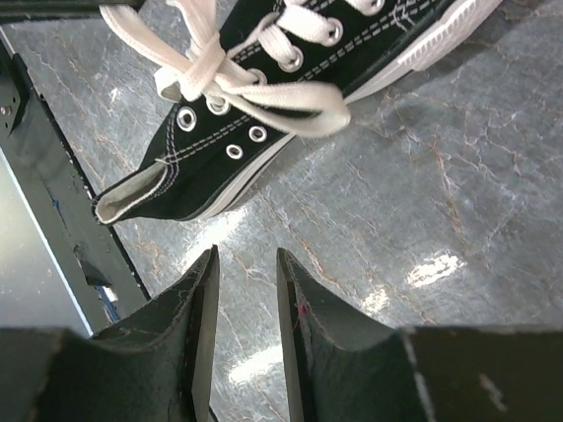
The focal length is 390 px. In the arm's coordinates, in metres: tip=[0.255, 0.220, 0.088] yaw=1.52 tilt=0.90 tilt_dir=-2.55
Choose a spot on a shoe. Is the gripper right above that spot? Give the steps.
Shoe: at (338, 33)
Where the gripper would land: (335, 221)
Offset right in the picture ≈ 0.024 m
Offset up in the picture ≈ 0.083 m
Picture right, in the arm's axes = (cos(yaw), sin(yaw)) = (cos(1.52), sin(1.52)) = (0.051, 0.999)
Picture up, in the arm's axes = (-sin(yaw), cos(yaw)) = (-0.999, 0.051)
Move = offset right · picture right + offset up · picture up = 0.024 · (0.051, 0.999) + 0.083 · (-0.999, 0.051) = (-0.082, 0.028) m
New position = tip + move = (0.255, 0.220) + (-0.082, 0.028) = (0.173, 0.248) m
Distance to move = √((-0.082)² + 0.028²) = 0.087 m
Lined up (within 0.02 m)? 0.087 ≥ 0.02, so no
